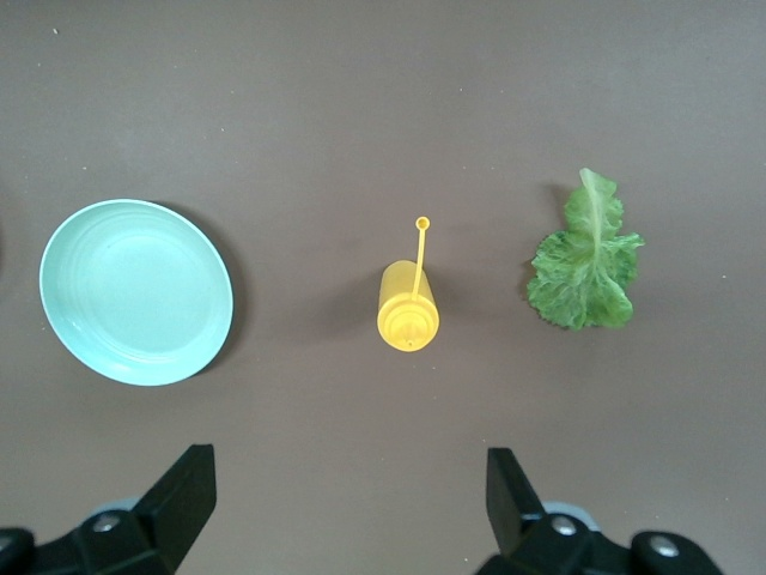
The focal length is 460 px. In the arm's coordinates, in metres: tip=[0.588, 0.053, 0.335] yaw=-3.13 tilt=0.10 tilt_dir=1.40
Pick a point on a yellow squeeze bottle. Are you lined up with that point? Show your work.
Yellow squeeze bottle: pixel (408, 314)
Where the gripper would land: (376, 292)
Offset right in the image ≈ 0.026 m
Offset up in the image ≈ 0.002 m
Image right, in the arm's axes = (cos(yaw), sin(yaw)) = (cos(-3.13), sin(-3.13)) = (-1.000, -0.012)
Image up, in the arm's axes = (-sin(yaw), cos(yaw)) = (0.012, -1.000)
Move = offset right * image right + offset up * image up = 0.026 * (-1.000, -0.012) + 0.002 * (0.012, -1.000) = (-0.026, -0.002) m
Target = tip + move = (0.588, 0.053) + (-0.026, -0.002) = (0.562, 0.051) m
Distance to move = sqrt((-0.026)^2 + (-0.002)^2) = 0.026 m
Lined up (within 0.02 m)? 0.026 >= 0.02, so no
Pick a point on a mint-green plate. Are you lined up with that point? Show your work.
Mint-green plate: pixel (137, 286)
Where the gripper would land: (376, 292)
Offset right in the image ≈ -0.257 m
Offset up in the image ≈ -0.005 m
Image right, in the arm's axes = (cos(yaw), sin(yaw)) = (cos(-3.13), sin(-3.13)) = (-1.000, -0.012)
Image up, in the arm's axes = (-sin(yaw), cos(yaw)) = (0.012, -1.000)
Move = offset right * image right + offset up * image up = -0.257 * (-1.000, -0.012) + (-0.005) * (0.012, -1.000) = (0.257, 0.008) m
Target = tip + move = (0.588, 0.053) + (0.257, 0.008) = (0.845, 0.061) m
Distance to move = sqrt(0.257^2 + 0.008^2) = 0.257 m
Lined up (within 0.02 m)? 0.257 >= 0.02, so no
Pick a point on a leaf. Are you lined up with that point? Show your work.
Leaf: pixel (587, 268)
Where the gripper would land: (376, 292)
Offset right in the image ≈ 0.212 m
Offset up in the image ≈ 0.012 m
Image right, in the arm's axes = (cos(yaw), sin(yaw)) = (cos(-3.13), sin(-3.13)) = (-1.000, -0.012)
Image up, in the arm's axes = (-sin(yaw), cos(yaw)) = (0.012, -1.000)
Move = offset right * image right + offset up * image up = 0.212 * (-1.000, -0.012) + 0.012 * (0.012, -1.000) = (-0.212, -0.015) m
Target = tip + move = (0.588, 0.053) + (-0.212, -0.015) = (0.376, 0.038) m
Distance to move = sqrt((-0.212)^2 + (-0.015)^2) = 0.213 m
Lined up (within 0.02 m)? 0.213 >= 0.02, so no
